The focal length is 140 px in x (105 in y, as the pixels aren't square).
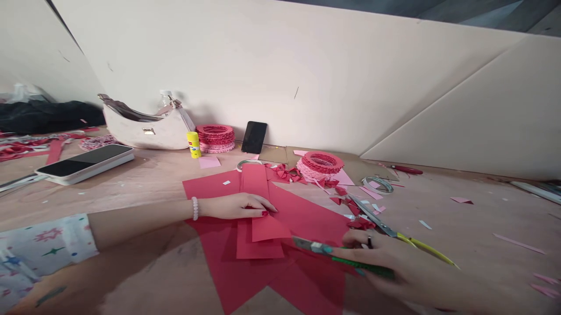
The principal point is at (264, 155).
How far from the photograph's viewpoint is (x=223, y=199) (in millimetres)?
254

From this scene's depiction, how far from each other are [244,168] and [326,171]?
242 mm

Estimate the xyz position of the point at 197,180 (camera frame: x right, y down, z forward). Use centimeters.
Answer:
(-17.5, 8.7, 36.2)

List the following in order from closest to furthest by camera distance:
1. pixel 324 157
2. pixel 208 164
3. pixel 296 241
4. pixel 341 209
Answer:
pixel 296 241 < pixel 341 209 < pixel 208 164 < pixel 324 157

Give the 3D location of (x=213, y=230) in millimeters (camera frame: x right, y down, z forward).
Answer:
(-92, 182, 252)

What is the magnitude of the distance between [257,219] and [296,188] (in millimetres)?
170

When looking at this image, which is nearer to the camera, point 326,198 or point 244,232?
point 244,232

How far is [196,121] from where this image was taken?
55.7 centimetres

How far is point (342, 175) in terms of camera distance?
18.43 inches

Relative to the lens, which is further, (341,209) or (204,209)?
(341,209)

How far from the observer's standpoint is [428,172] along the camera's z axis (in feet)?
2.006

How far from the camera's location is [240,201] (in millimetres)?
258

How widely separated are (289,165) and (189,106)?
464 millimetres

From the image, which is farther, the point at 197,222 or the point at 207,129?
the point at 207,129

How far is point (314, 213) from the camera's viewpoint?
0.317 m

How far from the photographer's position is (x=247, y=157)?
49.8 cm

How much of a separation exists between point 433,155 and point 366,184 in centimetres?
52.9

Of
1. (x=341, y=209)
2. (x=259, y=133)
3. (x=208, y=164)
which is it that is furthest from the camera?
(x=259, y=133)

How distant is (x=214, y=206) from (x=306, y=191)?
249 mm

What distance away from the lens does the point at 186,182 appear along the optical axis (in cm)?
35.1

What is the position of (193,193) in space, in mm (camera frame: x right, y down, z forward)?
(-166, 117, 326)

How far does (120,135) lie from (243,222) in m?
0.513

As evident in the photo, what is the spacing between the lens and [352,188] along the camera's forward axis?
1.383 ft
